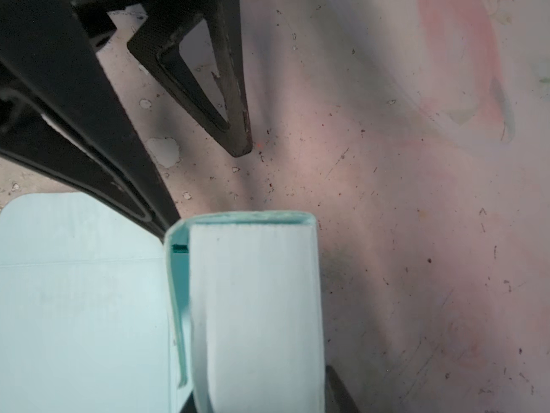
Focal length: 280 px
Tell me how much more distant the surface at (283, 128) is than the surface at (274, 249). (Unit: m)
~0.12 m

Tell me how much more distant the surface at (466, 193) is than the surface at (454, 364). (Unit: m)
~0.03 m

Tell me how much more distant the surface at (367, 324) is than the surface at (280, 403). (Unit: m)
~0.12 m

Check whether the distance from the camera to the surface at (481, 353) exceeds 0.3 m.
no

Calculate the distance from the surface at (454, 364) to the surface at (274, 249). (Unit: m)
~0.20 m

distance from the surface at (367, 324) to the surface at (283, 128) in m?
~0.14 m

